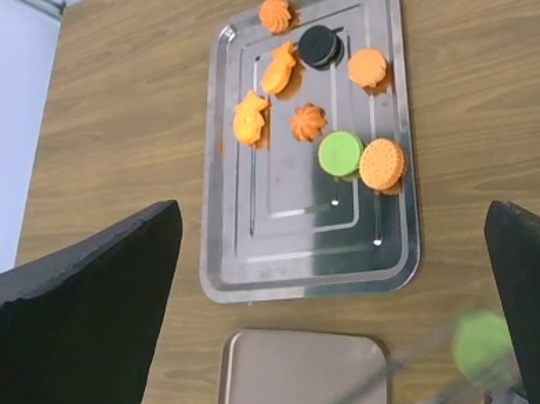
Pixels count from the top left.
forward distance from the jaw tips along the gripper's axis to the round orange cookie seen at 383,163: 226 mm
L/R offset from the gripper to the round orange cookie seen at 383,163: right by 48 mm
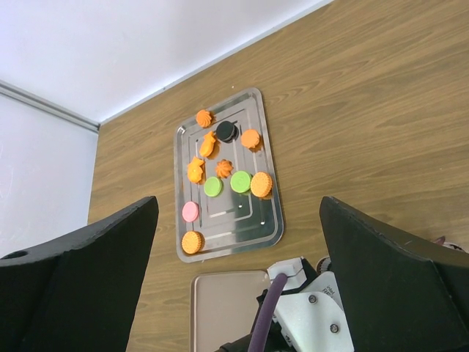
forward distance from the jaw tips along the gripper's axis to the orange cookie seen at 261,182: 251 mm
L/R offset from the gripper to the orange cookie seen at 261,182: right by 45 mm
